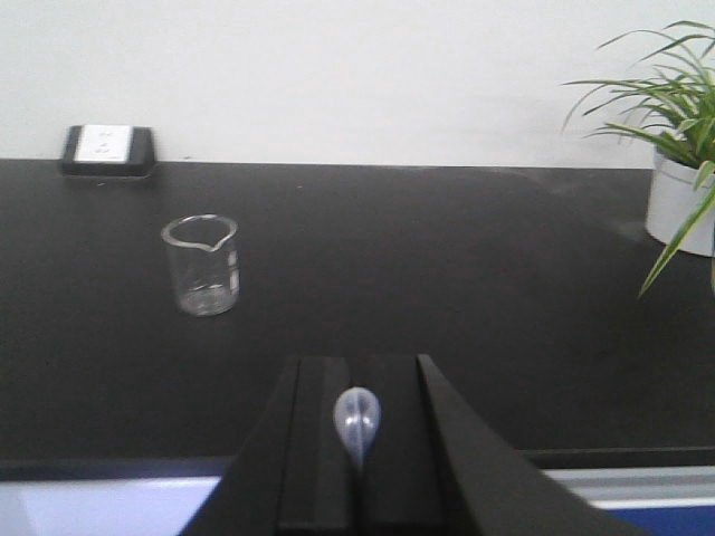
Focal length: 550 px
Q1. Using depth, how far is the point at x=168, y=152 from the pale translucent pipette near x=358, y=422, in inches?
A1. Just about 41.5 inches.

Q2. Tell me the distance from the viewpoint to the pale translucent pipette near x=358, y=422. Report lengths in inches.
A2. About 3.7 inches from the camera.

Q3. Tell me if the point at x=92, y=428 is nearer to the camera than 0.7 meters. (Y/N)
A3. Y

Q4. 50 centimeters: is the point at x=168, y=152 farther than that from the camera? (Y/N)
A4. Y

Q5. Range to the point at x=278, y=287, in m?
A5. It's roughly 0.679 meters from the lens.

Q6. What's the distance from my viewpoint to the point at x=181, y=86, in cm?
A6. Somewhere near 100.1 centimeters.

